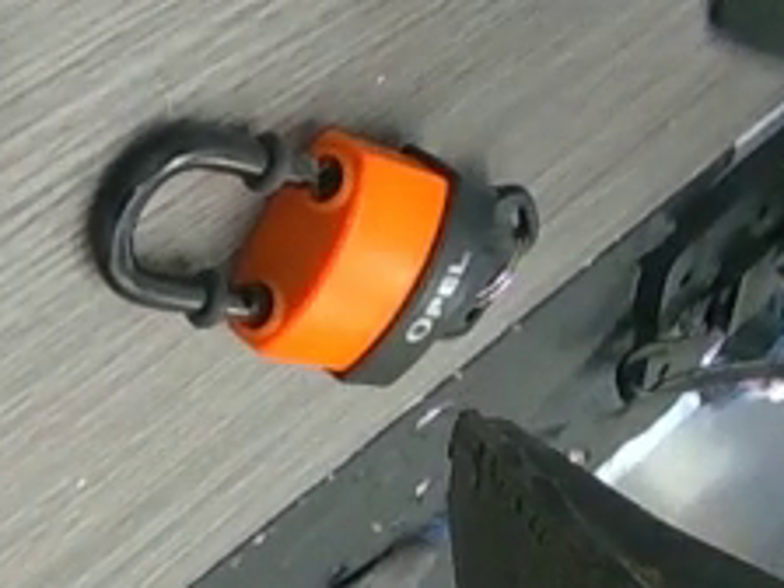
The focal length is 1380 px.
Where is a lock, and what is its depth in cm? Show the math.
Position in the image: (376, 253)
Edges: (273, 359), (341, 131)
Size in pixels = √((341 - 273)² + (359 - 131)²) = 238 px
True size ≈ 4.3 cm
Depth = focal length × true size / size in pixels = 1380 × 4.3 / 238 = 24.9 cm
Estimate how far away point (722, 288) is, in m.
0.415
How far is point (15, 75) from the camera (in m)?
0.194
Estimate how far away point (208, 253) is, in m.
0.247
